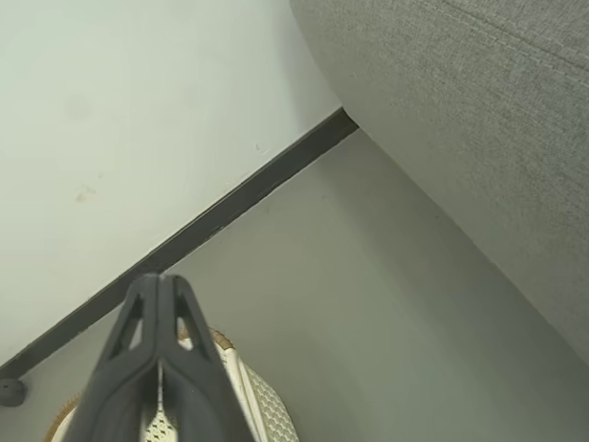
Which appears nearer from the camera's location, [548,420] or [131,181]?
[548,420]

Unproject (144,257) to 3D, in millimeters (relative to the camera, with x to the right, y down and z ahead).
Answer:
(-245, 58, 756)

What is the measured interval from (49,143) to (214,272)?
30.2cm

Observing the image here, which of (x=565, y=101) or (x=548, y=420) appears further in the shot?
(x=548, y=420)

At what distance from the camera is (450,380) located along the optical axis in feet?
1.58

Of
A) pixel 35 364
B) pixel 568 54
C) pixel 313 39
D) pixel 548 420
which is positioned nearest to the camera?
pixel 568 54

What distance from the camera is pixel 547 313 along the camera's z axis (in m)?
0.35

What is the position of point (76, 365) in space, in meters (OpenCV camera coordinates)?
(-0.386, 0.258, 0.771)

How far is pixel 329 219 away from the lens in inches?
26.17

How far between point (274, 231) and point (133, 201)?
21.5 cm

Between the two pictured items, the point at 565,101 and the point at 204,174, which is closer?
the point at 565,101

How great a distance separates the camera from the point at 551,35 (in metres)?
0.22

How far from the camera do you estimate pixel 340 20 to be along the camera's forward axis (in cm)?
39.3

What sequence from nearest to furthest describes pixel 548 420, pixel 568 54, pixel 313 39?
1. pixel 568 54
2. pixel 548 420
3. pixel 313 39

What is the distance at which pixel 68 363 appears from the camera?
78.5cm

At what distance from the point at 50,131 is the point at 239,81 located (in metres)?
0.25

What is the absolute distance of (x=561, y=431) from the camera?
0.42m

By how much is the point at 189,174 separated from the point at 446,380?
0.42 meters

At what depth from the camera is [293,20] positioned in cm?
60.1

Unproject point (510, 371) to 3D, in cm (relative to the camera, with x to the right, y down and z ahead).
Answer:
(19.0, 13.6, 46.3)

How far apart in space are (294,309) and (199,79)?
1.029 feet

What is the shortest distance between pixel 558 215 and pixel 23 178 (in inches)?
23.77

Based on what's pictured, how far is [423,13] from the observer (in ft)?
0.95
